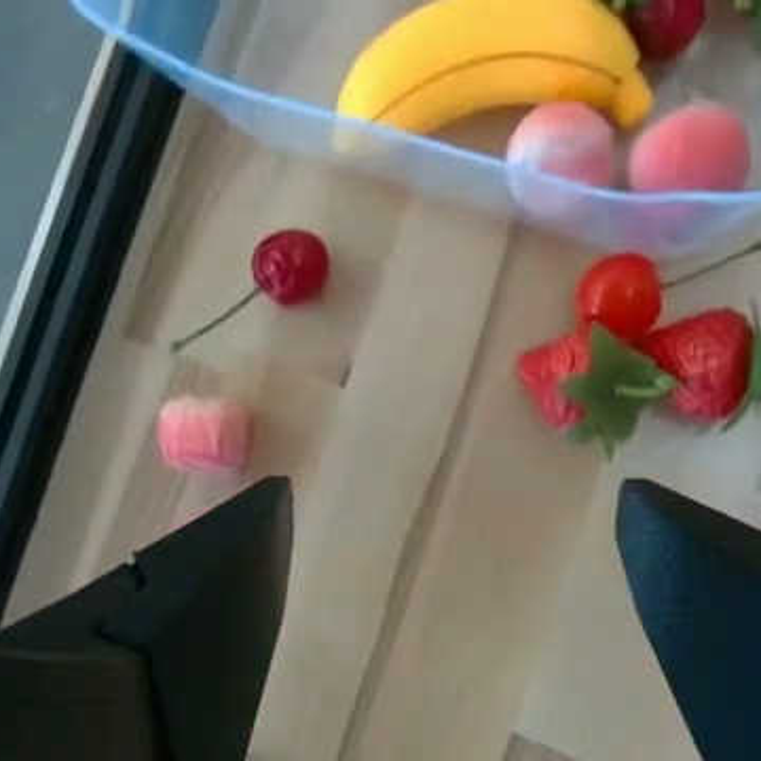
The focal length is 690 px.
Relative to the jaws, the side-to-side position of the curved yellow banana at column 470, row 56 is 1.1 cm to the right.
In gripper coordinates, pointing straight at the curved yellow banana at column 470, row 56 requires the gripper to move up.
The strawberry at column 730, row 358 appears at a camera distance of 18.2 cm.
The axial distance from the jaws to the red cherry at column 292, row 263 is 12.1 cm.
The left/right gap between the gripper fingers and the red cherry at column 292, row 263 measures 4.3 cm to the left.
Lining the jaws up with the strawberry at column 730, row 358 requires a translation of 7.9 cm to the right and 0.1 cm up.
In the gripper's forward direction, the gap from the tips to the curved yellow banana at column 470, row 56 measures 12.3 cm.
